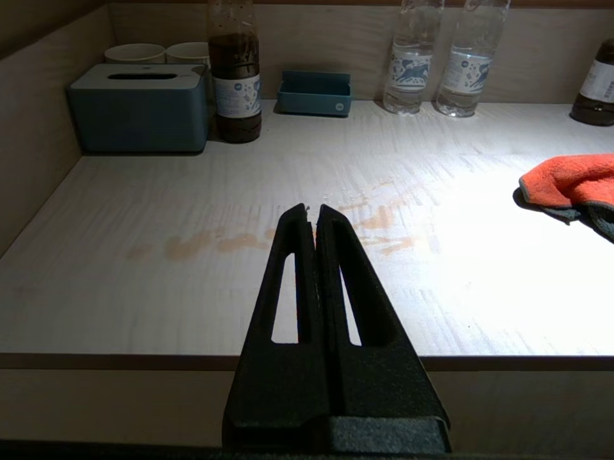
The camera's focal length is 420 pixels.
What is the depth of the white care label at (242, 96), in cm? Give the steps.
Actual span ≈ 5.8 cm
Opposite edges: (215, 98), (259, 95)
Span in the image = √((259 - 215)² + (98 - 95)²) = 44 px
Distance = focal length × actual span / span in the image = 420 × 5.8 / 44 = 55.4 cm
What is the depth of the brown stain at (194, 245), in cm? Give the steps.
Actual span ≈ 4.6 cm
Opposite edges: (164, 251), (211, 242)
Span in the image = √((211 - 164)² + (251 - 242)²) = 48 px
Distance = focal length × actual span / span in the image = 420 × 4.6 / 48 = 40.2 cm
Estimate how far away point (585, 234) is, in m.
0.433
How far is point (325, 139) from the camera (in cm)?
60.1
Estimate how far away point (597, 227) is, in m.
0.442
